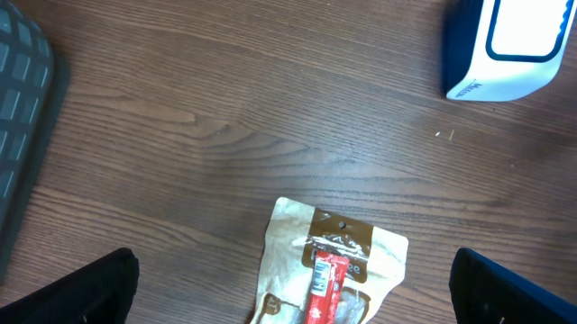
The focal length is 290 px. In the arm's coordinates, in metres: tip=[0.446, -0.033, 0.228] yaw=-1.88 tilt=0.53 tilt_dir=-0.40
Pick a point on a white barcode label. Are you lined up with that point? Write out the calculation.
White barcode label: at (321, 265)
Going straight down, the gripper lands at: (276, 208)
Offset right in the picture ≈ 0.047 m
Offset up in the picture ≈ -0.059 m
Picture right, in the arm's axes = (cos(yaw), sin(yaw)) = (cos(-1.88), sin(-1.88)) = (-0.304, -0.953)
Picture up, in the arm's axes = (-sin(yaw), cos(yaw)) = (0.953, -0.304)
Move = offset right * picture right + offset up * picture up = 0.047 * (-0.304, -0.953) + (-0.059) * (0.953, -0.304) = (-0.071, -0.027) m
New position = tip + move = (0.446, -0.033) + (-0.071, -0.027) = (0.375, -0.060) m
Length of the move = sqrt((-0.071)^2 + (-0.027)^2) = 0.076 m
Lined up (within 0.02 m)? 0.076 >= 0.02, so no
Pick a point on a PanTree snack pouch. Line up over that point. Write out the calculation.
PanTree snack pouch: at (307, 229)
Going straight down, the gripper lands at: (276, 208)
Offset right in the picture ≈ 0.035 m
Offset up in the picture ≈ -0.024 m
Picture right, in the arm's axes = (cos(yaw), sin(yaw)) = (cos(-1.88), sin(-1.88)) = (-0.304, -0.953)
Picture up, in the arm's axes = (-sin(yaw), cos(yaw)) = (0.953, -0.304)
Move = offset right * picture right + offset up * picture up = 0.035 * (-0.304, -0.953) + (-0.024) * (0.953, -0.304) = (-0.034, -0.026) m
New position = tip + move = (0.446, -0.033) + (-0.034, -0.026) = (0.412, -0.059) m
Length of the move = sqrt((-0.034)^2 + (-0.026)^2) = 0.043 m
Lined up already (within 0.02 m)? 0.043 >= 0.02, so no
